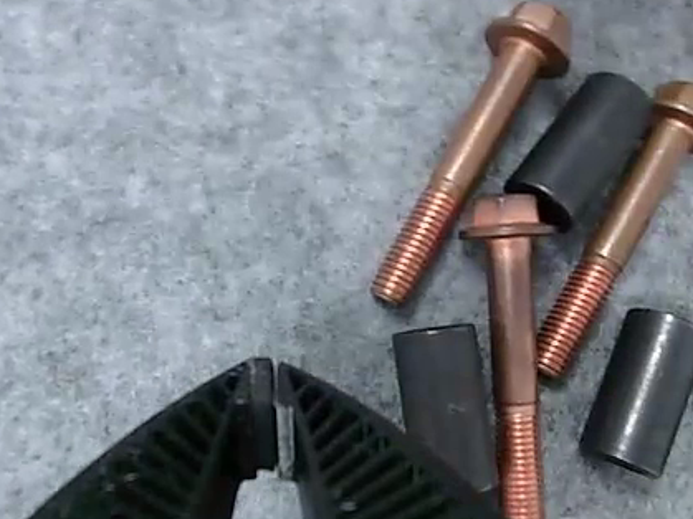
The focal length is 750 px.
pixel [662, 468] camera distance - 16.0 cm
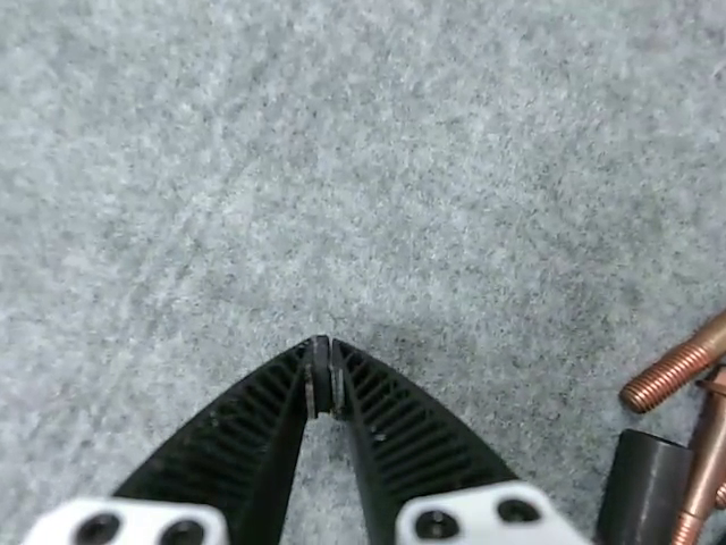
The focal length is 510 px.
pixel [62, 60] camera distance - 14.8 cm
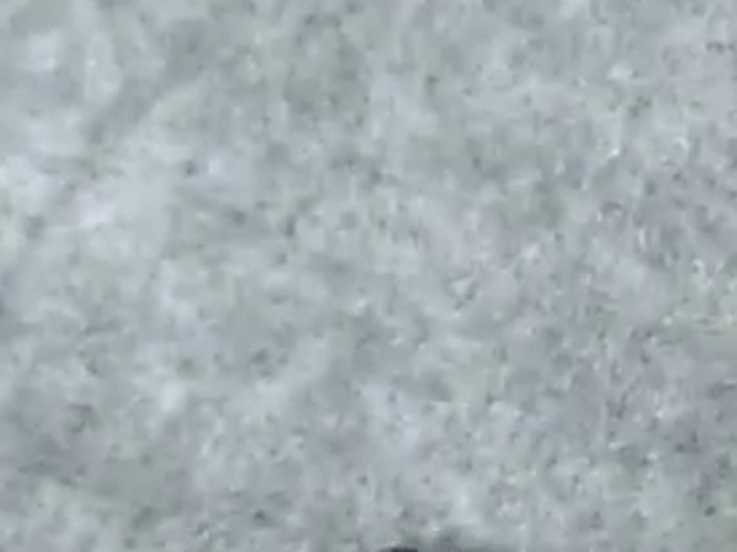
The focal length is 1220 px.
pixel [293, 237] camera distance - 12.5 cm
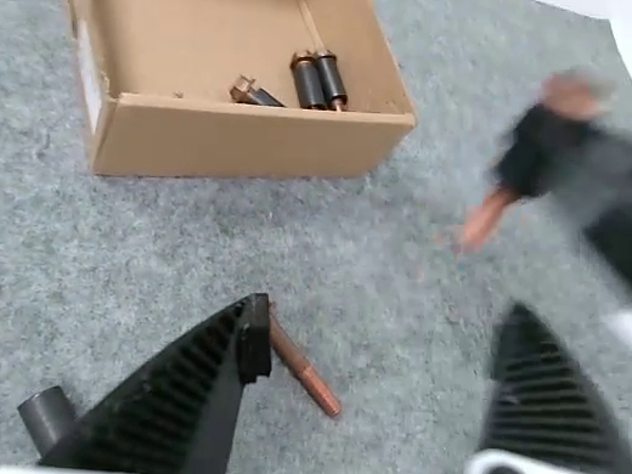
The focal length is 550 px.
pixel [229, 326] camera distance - 12.0 cm
